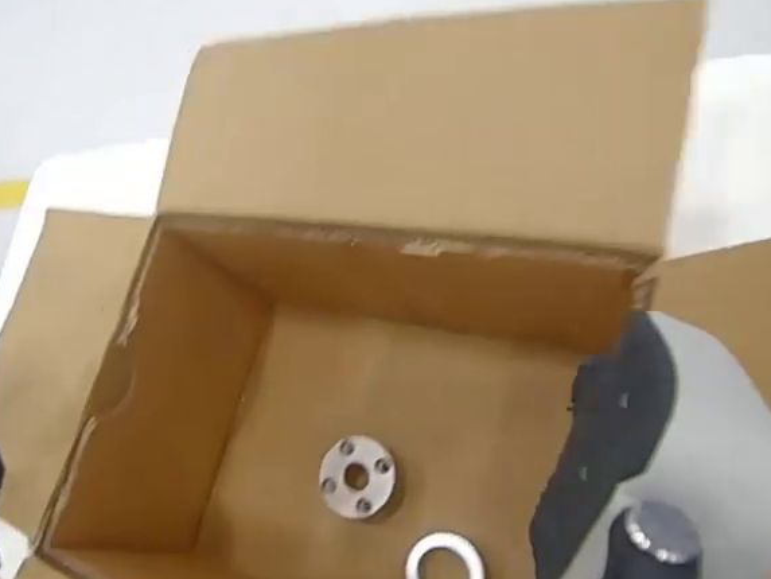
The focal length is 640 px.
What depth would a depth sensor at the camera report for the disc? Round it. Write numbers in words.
Forty-six centimetres.
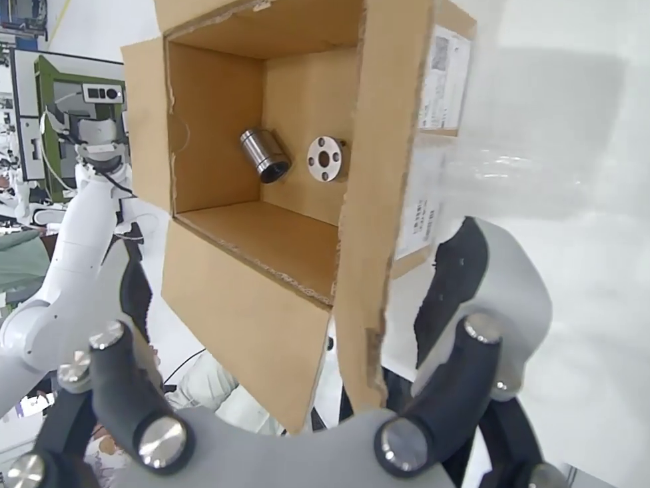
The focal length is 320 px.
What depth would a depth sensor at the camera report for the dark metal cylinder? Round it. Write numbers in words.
Forty-four centimetres.
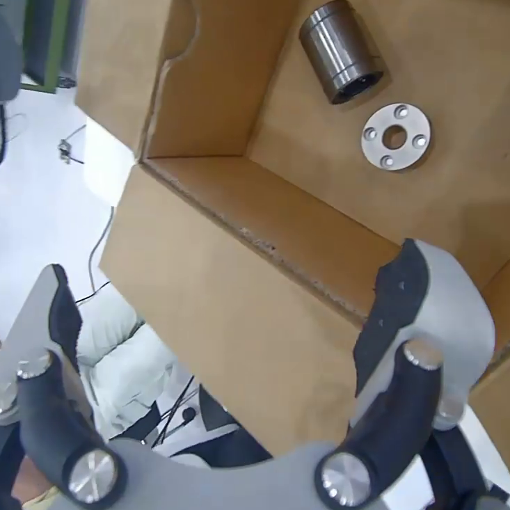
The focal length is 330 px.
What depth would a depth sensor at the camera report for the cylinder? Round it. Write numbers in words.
Twenty-seven centimetres.
